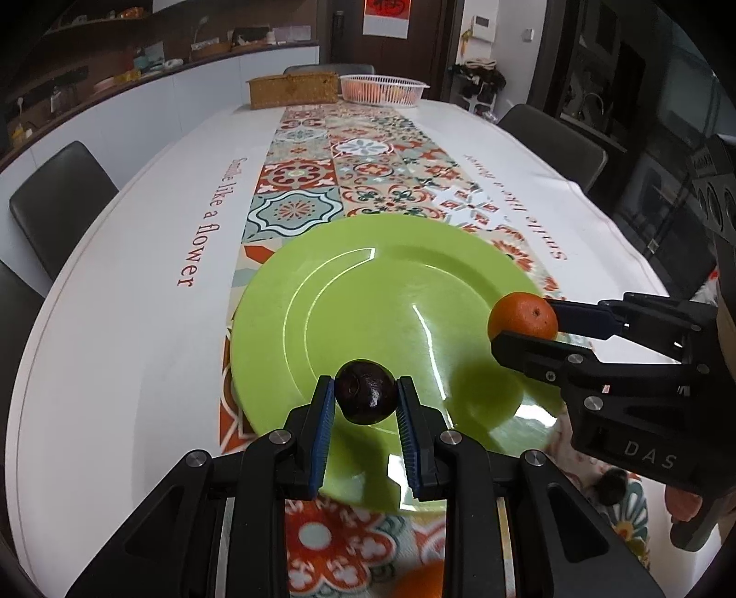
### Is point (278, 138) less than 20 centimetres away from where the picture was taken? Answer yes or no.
no

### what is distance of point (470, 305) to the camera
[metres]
About 0.198 metres.

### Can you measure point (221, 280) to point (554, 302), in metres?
It comes to 0.237 metres.

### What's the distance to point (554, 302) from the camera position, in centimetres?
Estimated at 13.6 centimetres.

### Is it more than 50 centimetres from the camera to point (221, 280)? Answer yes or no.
no

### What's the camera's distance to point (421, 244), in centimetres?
Its depth is about 22.3 centimetres.

